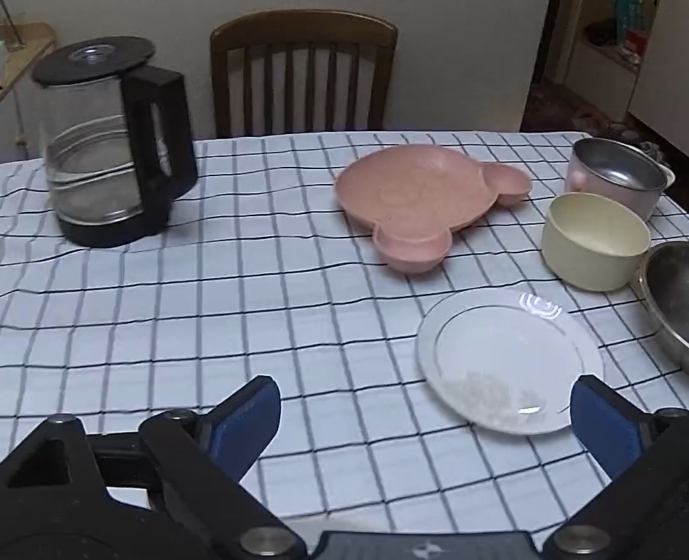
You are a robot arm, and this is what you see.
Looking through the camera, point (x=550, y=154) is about twenty-eight inches away.
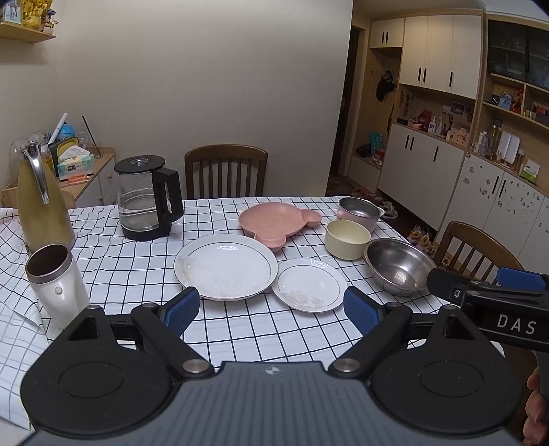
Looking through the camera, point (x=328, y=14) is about forty-one inches away.
